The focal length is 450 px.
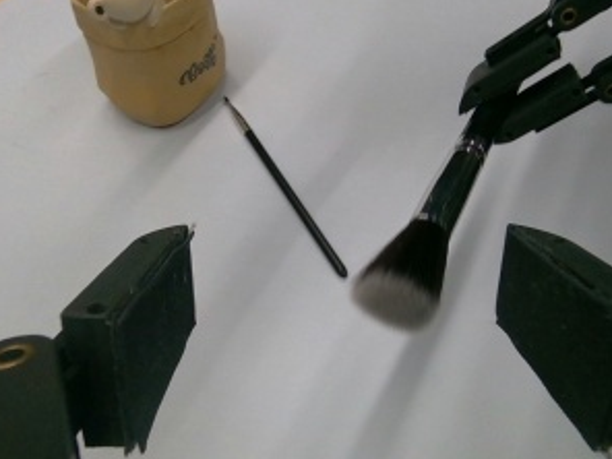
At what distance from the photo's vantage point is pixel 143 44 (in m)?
0.238

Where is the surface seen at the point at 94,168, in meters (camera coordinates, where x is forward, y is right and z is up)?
(0.278, -0.132, 0.038)

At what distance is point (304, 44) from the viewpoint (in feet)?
1.082

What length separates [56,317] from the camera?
234 millimetres

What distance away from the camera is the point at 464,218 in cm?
26.2

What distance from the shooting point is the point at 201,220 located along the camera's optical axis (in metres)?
0.261

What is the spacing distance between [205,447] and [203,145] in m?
0.175

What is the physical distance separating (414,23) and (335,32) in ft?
0.200

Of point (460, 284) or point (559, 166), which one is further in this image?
point (559, 166)

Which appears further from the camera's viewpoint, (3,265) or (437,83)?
(437,83)

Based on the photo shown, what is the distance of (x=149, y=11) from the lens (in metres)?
0.222

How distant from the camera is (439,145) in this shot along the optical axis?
28.7 centimetres

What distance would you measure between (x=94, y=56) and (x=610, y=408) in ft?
0.938

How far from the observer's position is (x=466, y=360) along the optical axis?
0.225m

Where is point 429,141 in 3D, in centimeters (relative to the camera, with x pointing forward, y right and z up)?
(28.9, 7.9, 5.6)

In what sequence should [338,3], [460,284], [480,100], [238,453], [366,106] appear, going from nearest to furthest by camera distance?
[480,100]
[238,453]
[460,284]
[366,106]
[338,3]

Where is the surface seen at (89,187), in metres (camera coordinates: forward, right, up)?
(0.271, -0.132, 0.026)

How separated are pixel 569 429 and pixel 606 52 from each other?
10.54 inches

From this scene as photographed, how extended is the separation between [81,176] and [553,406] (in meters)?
0.289

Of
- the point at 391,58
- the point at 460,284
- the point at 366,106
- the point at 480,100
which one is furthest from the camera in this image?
the point at 391,58

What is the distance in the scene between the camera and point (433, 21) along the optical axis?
1.123 feet

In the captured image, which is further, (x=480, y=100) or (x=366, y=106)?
(x=366, y=106)

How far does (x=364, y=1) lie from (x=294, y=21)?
6.0 centimetres
